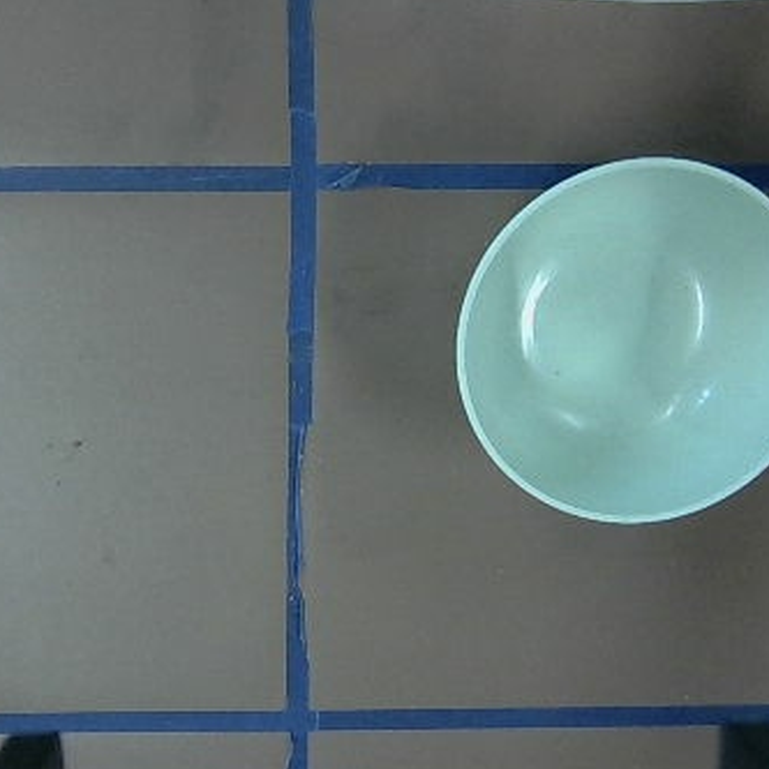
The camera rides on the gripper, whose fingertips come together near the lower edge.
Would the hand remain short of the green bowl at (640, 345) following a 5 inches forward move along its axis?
yes
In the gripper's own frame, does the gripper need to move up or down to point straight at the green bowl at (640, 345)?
up
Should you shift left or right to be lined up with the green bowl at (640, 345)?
right
